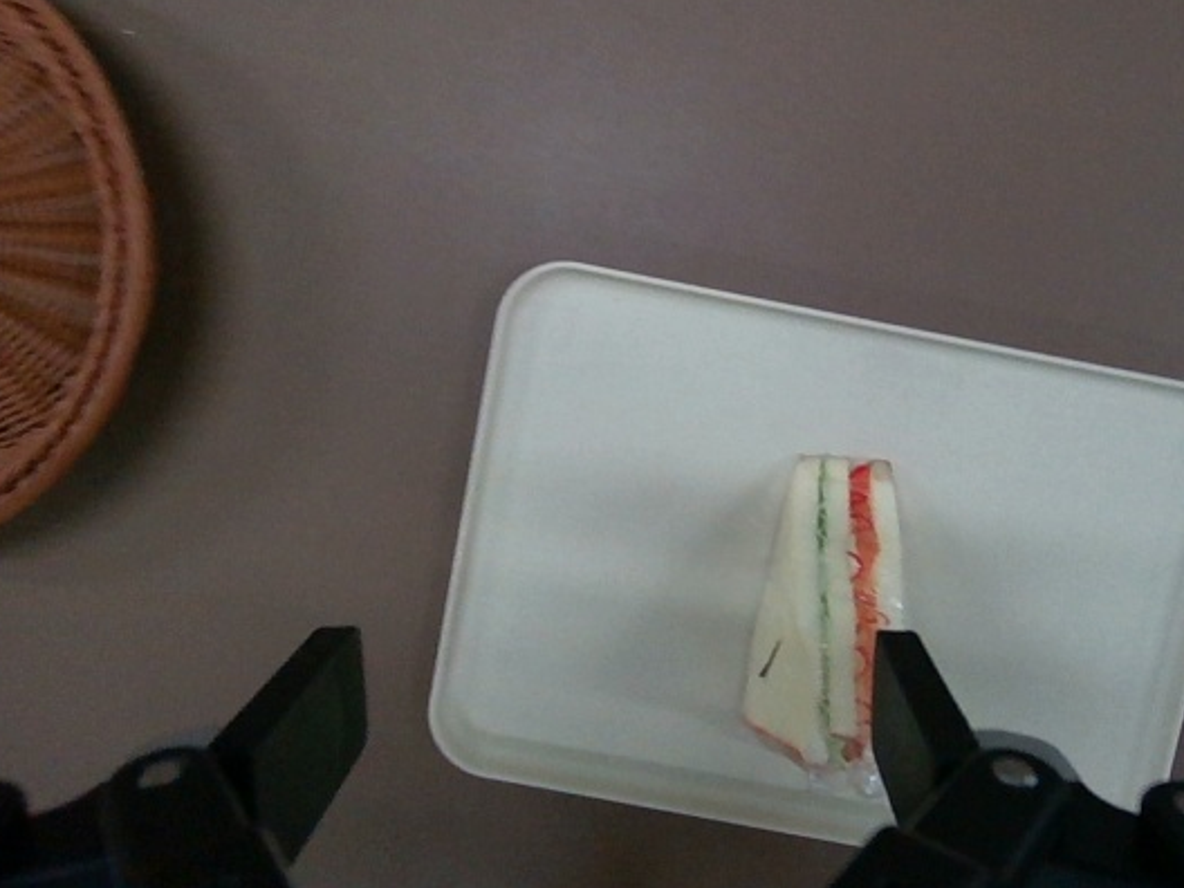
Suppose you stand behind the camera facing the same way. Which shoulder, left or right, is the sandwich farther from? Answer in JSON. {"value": "left"}
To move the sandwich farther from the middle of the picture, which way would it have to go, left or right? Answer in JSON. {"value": "right"}
